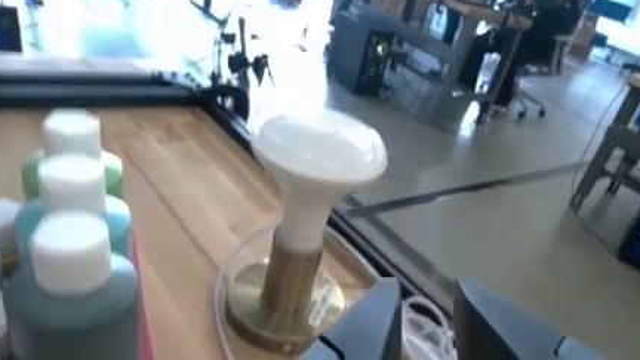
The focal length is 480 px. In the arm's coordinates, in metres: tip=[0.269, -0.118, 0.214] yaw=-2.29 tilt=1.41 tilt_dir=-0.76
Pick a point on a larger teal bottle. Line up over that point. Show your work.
Larger teal bottle: pixel (70, 171)
Where the gripper would land: below the picture
Error right in the picture ≈ -0.150 m
Error up in the picture ≈ 0.117 m
Picture right, in the arm's axes = (cos(yaw), sin(yaw)) = (cos(-2.29), sin(-2.29)) = (-0.659, -0.752)
Picture up, in the arm's axes = (-sin(yaw), cos(yaw)) = (0.752, -0.659)
Move = error right * picture right + error up * picture up = -0.150 * (-0.659, -0.752) + 0.117 * (0.752, -0.659) = (0.187, 0.036) m
New position = tip + move = (0.269, -0.118) + (0.187, 0.036) = (0.456, -0.082) m
Distance to move = sqrt(0.187^2 + 0.036^2) = 0.190 m
Lined up to begin with (within 0.02 m)? 0.190 >= 0.02, so no
